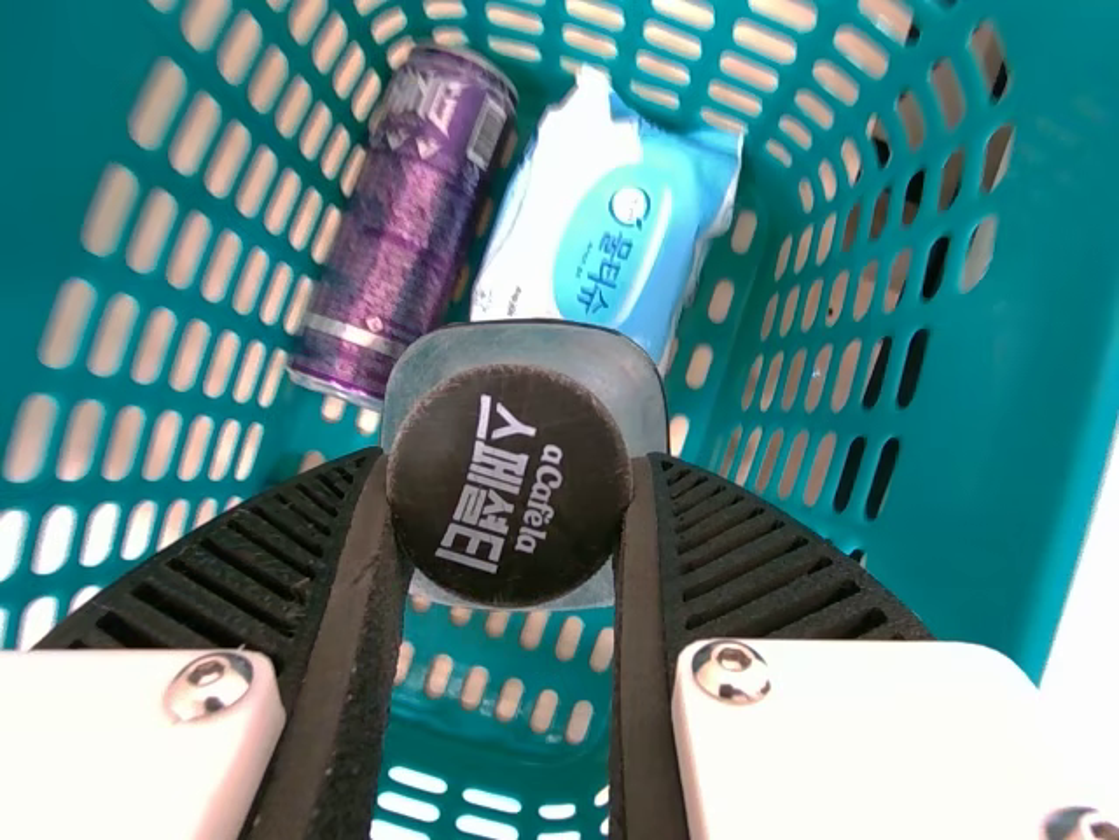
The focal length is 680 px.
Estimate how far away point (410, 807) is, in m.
0.279
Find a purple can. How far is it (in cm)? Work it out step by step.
Pixel: (441, 123)
Opposite edges: (347, 399), (465, 51)
Size in the image = √((465 − 347)² + (399 − 51)²) = 367 px
True size ≈ 15.3 cm
Distance from the camera = focal length × true size / size in the image = 680 × 15.3 / 367 = 28.3 cm
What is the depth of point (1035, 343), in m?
0.155
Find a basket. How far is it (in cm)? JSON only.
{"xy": [896, 366], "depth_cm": 20.7}
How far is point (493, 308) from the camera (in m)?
0.289
